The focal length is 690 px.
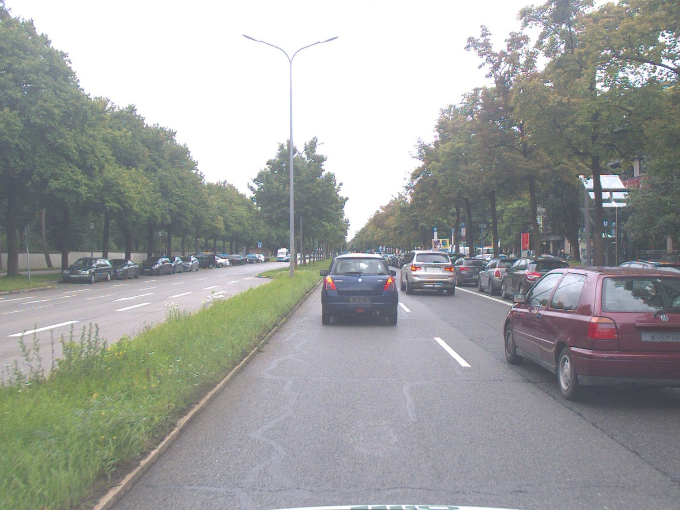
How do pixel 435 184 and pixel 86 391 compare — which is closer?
pixel 86 391

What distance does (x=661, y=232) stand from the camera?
42232 millimetres

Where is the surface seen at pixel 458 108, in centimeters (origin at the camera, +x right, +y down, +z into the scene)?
(672, -795, 3869)

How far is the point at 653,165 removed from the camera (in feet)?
57.2

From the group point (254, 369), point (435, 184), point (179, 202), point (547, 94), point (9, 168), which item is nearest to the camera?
point (254, 369)

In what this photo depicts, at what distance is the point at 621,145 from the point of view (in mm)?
23159

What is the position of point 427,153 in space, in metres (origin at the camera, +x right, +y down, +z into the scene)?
(6.04, -6.68, 47.00)

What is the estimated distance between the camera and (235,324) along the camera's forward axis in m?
11.2

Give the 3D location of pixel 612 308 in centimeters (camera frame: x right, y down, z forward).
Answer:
(263, 50, 652)

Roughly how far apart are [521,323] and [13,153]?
33969 millimetres

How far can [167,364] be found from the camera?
702cm

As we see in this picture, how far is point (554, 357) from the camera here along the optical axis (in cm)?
789

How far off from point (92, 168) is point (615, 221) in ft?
112

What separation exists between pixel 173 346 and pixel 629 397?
510cm

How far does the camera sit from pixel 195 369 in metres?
7.13

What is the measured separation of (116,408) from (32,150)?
1427 inches

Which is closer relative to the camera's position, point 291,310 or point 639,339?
point 639,339

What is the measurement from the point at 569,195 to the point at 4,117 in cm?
5687

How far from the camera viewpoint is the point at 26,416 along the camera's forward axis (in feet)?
15.3

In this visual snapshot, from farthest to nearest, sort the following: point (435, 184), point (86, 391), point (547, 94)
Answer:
point (435, 184), point (547, 94), point (86, 391)

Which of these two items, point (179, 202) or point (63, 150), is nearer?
point (63, 150)

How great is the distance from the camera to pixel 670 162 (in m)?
17.0

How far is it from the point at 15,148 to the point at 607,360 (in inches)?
1427
